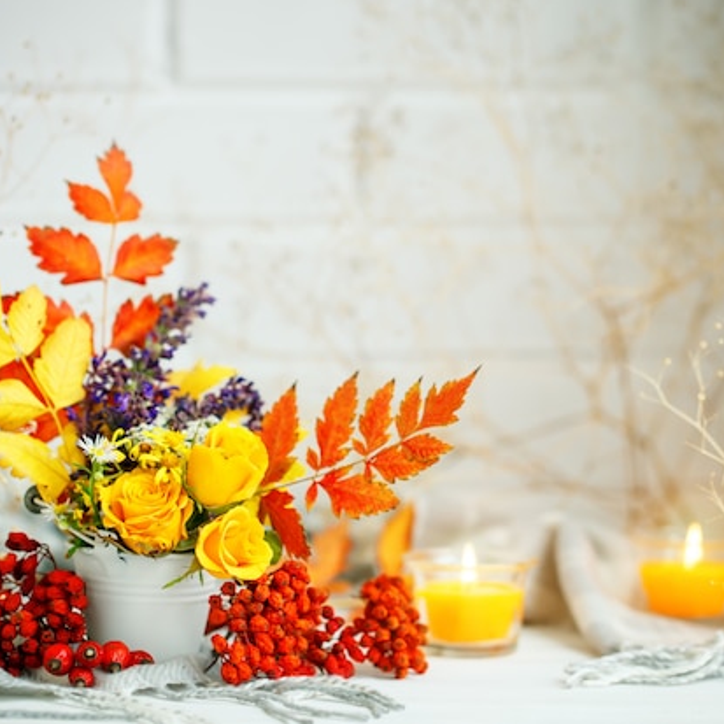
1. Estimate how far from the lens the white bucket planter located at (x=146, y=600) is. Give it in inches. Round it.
Approximately 37 inches.
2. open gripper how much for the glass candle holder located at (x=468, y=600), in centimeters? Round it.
Roughly 7 centimeters.
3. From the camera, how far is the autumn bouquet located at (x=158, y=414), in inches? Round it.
Maybe 38 inches.
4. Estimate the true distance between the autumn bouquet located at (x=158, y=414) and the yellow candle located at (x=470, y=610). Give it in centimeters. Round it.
22 centimeters
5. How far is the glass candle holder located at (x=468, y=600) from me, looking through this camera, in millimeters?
1036 millimeters, roughly.
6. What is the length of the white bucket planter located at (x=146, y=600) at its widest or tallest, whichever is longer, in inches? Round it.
About 3 inches.
